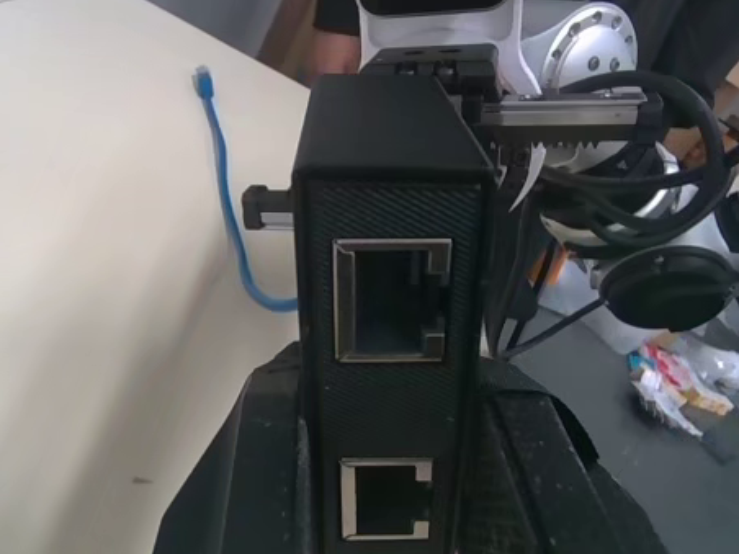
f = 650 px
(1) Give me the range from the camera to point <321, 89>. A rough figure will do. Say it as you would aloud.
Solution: ten centimetres
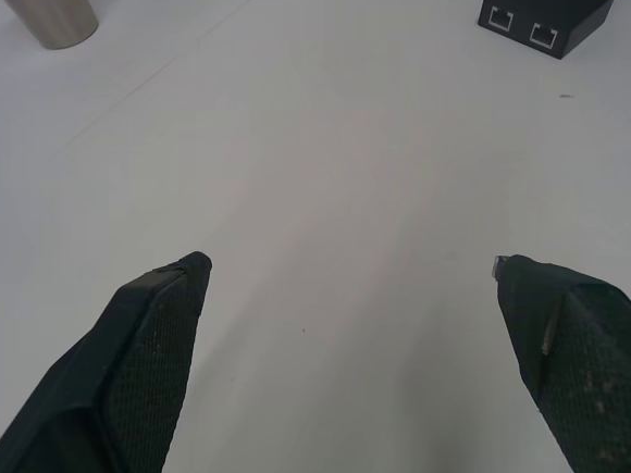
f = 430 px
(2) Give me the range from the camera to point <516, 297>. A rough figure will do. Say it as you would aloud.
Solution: nine centimetres
